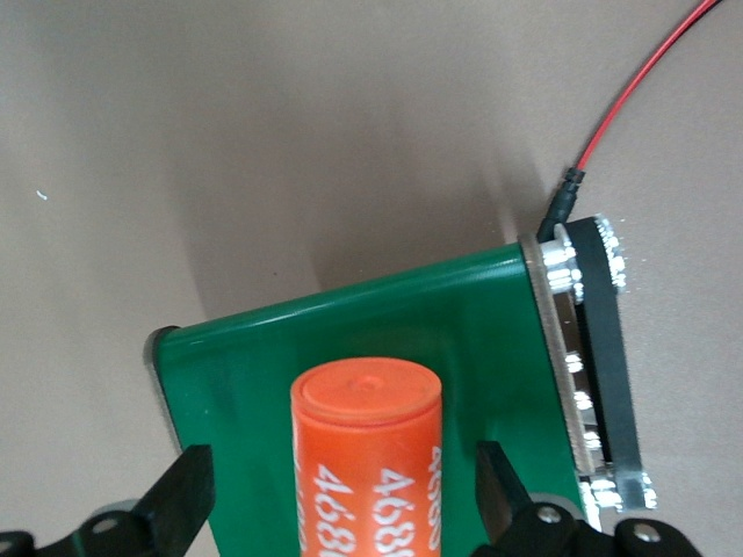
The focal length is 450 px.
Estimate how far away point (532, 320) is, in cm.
14.6
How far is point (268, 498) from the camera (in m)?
0.18
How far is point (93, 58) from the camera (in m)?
0.24
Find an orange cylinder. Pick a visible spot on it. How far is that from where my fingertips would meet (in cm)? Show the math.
Where the fingertips would meet: at (347, 453), depth ≈ 16.4 cm
Orange cylinder: at (365, 412), depth ≈ 12.8 cm
Ahead = object depth - fingertip depth = 12.8 - 16.4 = -3.6 cm
Right of the fingertips ≈ 0.7 cm
Down from the fingertips ≈ -2.6 cm
Straight-line distance = √(ahead² + right² + down²) = √((-3.6)² + 0.7² + (-2.6)²) = 4.5 cm
